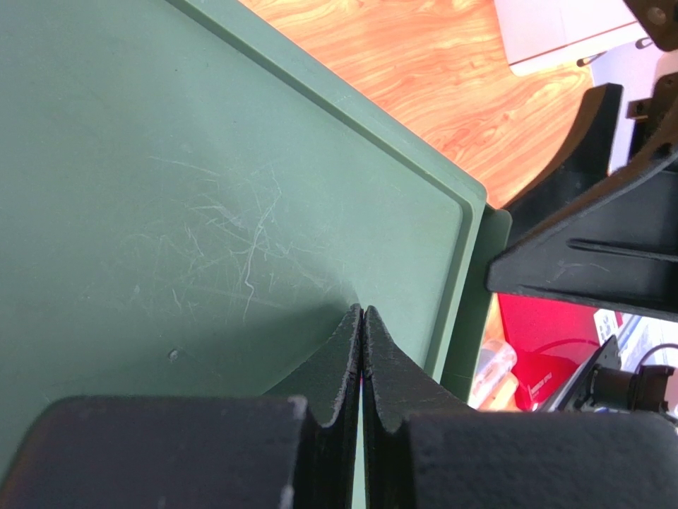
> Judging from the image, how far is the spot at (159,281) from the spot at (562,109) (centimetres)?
68.0 centimetres
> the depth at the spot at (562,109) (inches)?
25.6 inches
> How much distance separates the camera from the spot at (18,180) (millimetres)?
106 millimetres
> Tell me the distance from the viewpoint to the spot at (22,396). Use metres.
0.108 metres
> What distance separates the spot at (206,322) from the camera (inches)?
5.3 inches
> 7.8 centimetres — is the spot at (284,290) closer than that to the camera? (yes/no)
no
